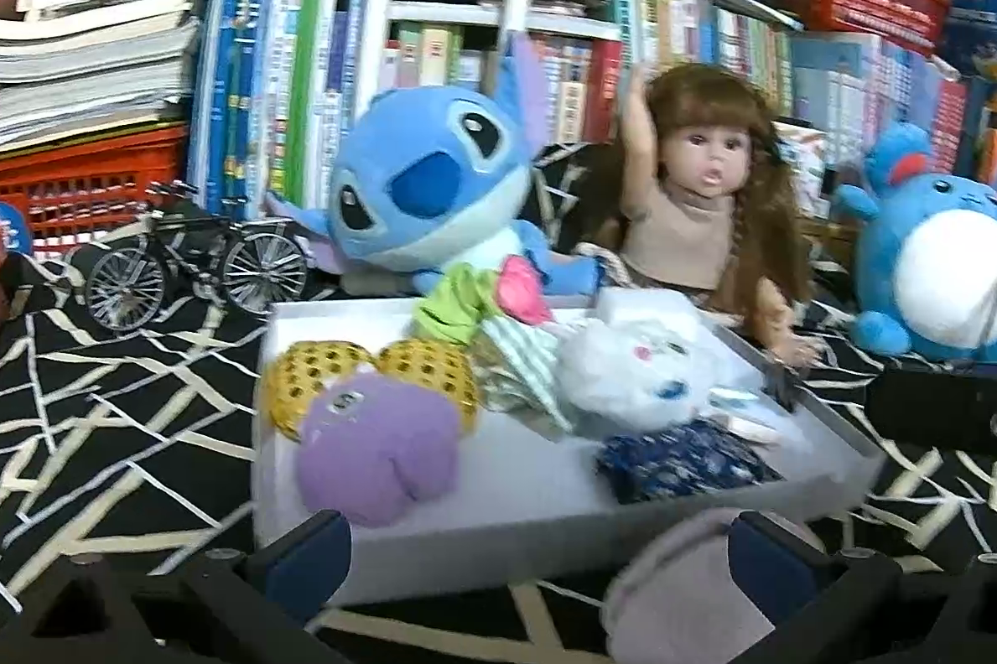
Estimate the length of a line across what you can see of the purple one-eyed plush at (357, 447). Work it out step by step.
Actual size ~ 7.1 cm
Opposite edges: (300, 440), (456, 461)
Size in the image = sqrt((456 - 300)**2 + (461 - 440)**2) = 157 px
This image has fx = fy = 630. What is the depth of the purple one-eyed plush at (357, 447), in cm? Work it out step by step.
Distance = focal length * actual size / size in the image = 630 * 7.1 / 157 = 28.5 cm
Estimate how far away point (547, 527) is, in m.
0.23
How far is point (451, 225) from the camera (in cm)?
40.2
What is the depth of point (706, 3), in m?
0.55
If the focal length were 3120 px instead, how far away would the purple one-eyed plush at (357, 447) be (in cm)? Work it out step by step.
Distance = focal length * actual size / size in the image = 3120 * 7.1 / 157 = 141.1 cm
